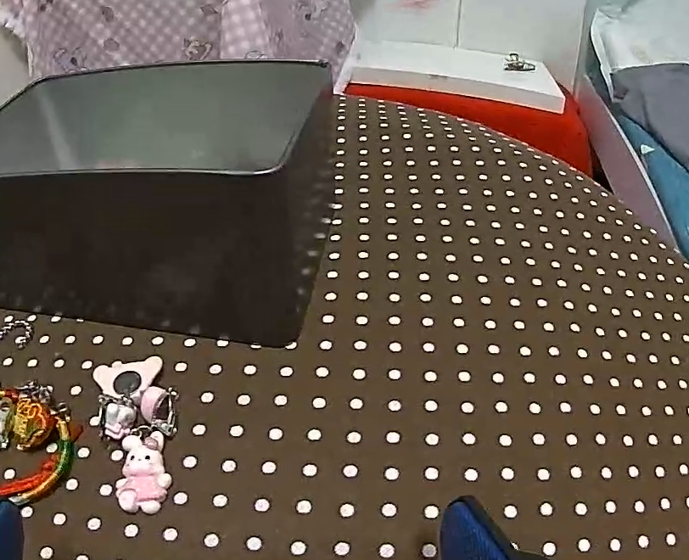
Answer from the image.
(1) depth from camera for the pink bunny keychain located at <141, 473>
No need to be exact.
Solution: Somewhere near 13 centimetres.
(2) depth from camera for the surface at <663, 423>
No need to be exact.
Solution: Somewhere near 16 centimetres.
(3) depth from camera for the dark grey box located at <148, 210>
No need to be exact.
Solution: Somewhere near 14 centimetres.
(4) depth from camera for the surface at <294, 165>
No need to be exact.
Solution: Somewhere near 15 centimetres.
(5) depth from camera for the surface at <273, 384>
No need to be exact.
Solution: Somewhere near 16 centimetres.
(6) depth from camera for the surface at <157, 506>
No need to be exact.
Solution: Somewhere near 13 centimetres.
